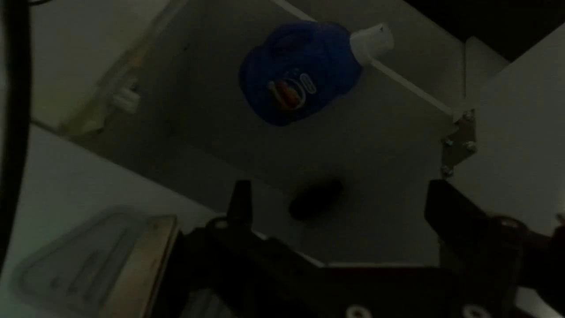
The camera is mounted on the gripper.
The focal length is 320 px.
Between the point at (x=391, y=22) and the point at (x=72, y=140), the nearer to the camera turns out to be the point at (x=72, y=140).
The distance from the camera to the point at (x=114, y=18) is 18 cm.
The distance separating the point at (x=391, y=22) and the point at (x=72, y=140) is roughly 32 cm.
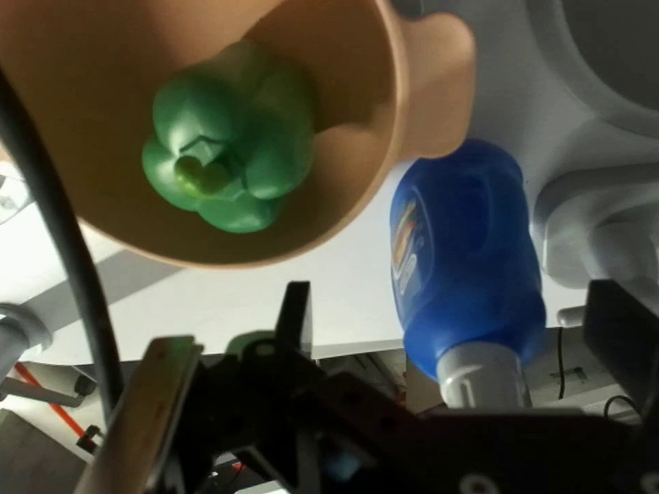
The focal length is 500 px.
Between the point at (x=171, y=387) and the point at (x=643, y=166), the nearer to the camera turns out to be the point at (x=171, y=387).
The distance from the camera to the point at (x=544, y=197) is 22 cm.
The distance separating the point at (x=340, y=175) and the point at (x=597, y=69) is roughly 11 cm.
